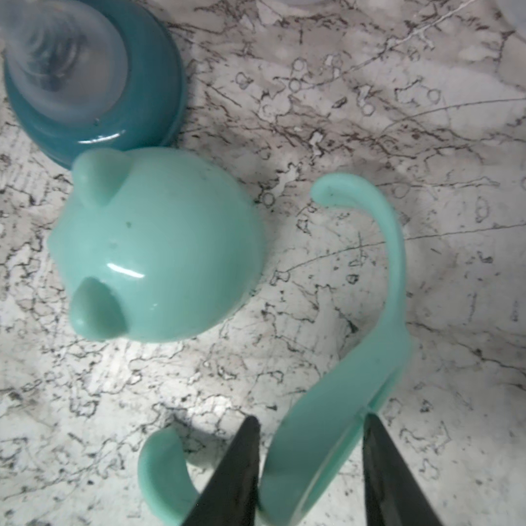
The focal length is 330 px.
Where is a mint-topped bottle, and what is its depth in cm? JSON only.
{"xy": [94, 67], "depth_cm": 11.9}
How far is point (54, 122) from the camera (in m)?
0.122
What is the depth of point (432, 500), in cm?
14.3
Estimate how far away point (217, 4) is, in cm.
14.3
